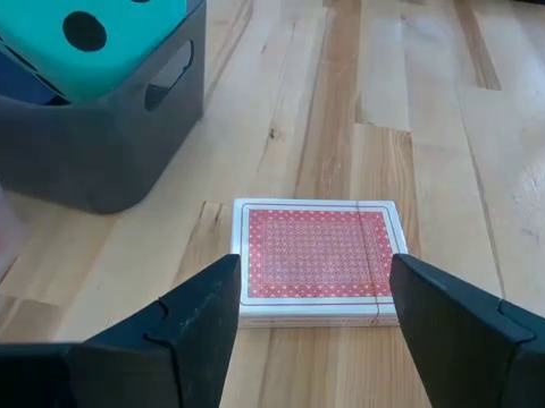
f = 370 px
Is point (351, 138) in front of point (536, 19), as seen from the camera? Yep
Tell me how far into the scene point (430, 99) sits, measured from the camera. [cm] 30.3 cm
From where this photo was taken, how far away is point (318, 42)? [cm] 35.0 cm
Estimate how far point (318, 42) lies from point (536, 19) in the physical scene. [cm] 27.9 cm
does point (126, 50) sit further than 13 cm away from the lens Yep
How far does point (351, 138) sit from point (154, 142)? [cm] 13.7 cm
